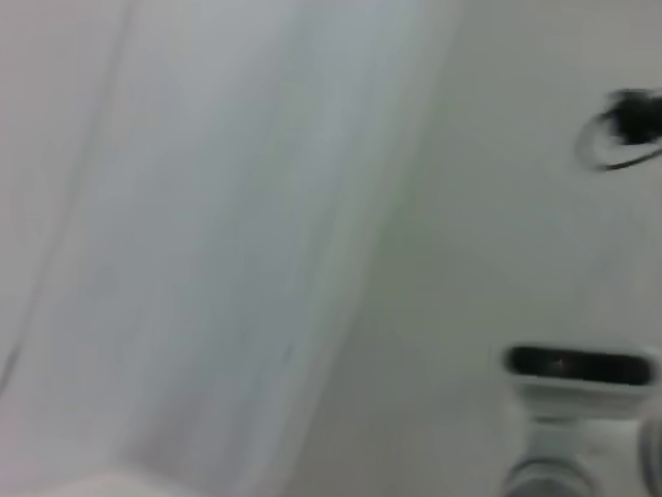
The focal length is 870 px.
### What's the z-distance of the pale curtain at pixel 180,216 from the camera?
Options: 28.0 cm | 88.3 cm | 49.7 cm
88.3 cm

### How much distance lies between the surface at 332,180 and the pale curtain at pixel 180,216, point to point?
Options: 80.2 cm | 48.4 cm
48.4 cm

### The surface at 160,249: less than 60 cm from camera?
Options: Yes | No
No

